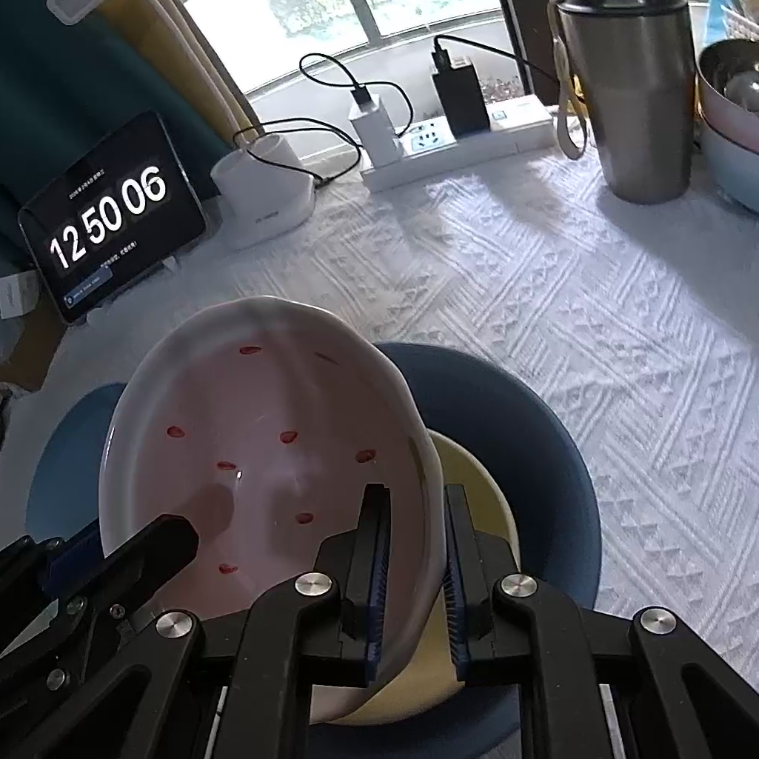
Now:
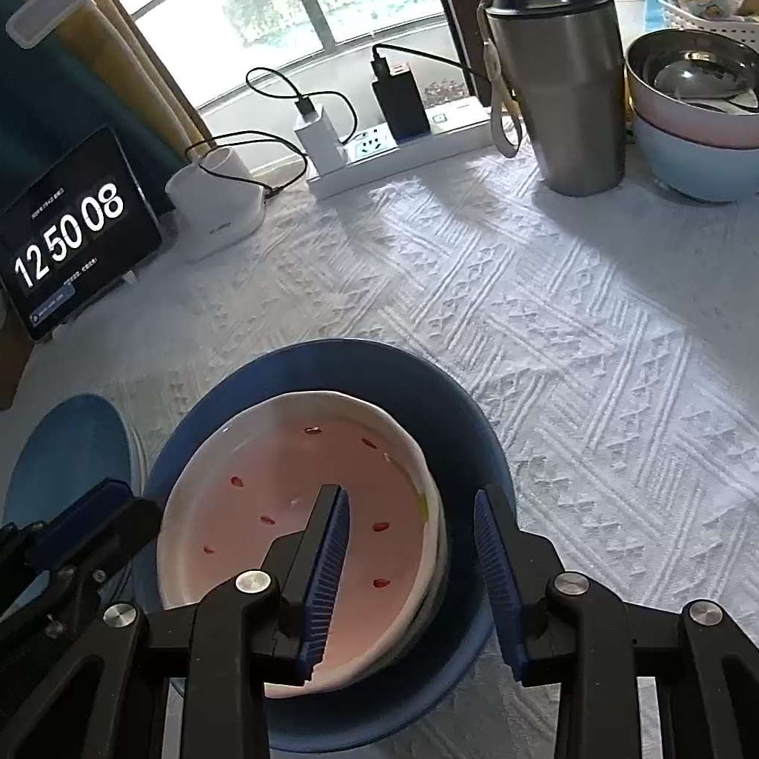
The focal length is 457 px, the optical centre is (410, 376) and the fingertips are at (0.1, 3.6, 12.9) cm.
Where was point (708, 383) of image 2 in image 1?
out of view
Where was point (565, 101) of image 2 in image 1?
[635, 106]
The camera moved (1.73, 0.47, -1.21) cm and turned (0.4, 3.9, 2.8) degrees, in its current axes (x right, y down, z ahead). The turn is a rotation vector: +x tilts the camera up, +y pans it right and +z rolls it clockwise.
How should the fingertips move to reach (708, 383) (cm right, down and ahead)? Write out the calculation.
Same point in image 1: out of view, so can't triangulate
Depth ≈ 20.9 cm
Right of the camera ≈ 16.1 cm
Down from the camera ≈ 0.4 cm
Offset = (right, down, depth) − fingertips = (16.1, 0.4, 20.9) − (0.1, 3.6, 12.9) = (16.0, -3.2, 8.0) cm
If I closed now, would that point be between the fingertips? no
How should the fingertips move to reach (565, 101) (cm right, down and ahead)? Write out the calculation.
Same point in image 1: (635, 106)
Lens distortion: too large to triangulate
Depth ≈ 25.0 cm
Right of the camera ≈ 10.2 cm
Down from the camera ≈ -18.2 cm
Offset = (right, down, depth) − fingertips = (10.2, -18.2, 25.0) − (0.1, 3.6, 12.9) = (10.1, -21.8, 12.1) cm
If I closed now, would that point be between the fingertips? no
